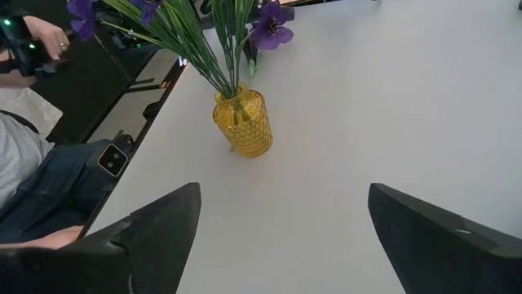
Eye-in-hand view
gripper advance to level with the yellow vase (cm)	23.1
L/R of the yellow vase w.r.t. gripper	left
